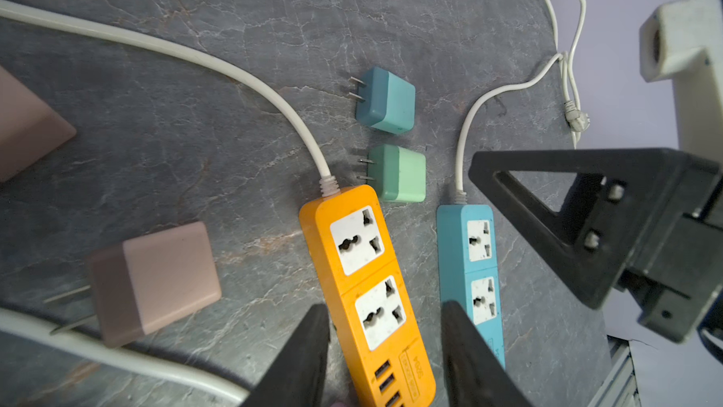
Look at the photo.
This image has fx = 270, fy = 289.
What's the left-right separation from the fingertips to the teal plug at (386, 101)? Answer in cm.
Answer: 0.8 cm right.
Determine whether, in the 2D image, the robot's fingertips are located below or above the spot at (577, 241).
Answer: Below.
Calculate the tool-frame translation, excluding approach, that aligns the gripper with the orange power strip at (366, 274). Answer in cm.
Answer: 0.8 cm left and 5.6 cm down.
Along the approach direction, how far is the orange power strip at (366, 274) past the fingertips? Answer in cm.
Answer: About 7.1 cm.
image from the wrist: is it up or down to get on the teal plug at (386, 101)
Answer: Up.
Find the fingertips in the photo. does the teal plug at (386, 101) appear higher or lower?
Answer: Higher.
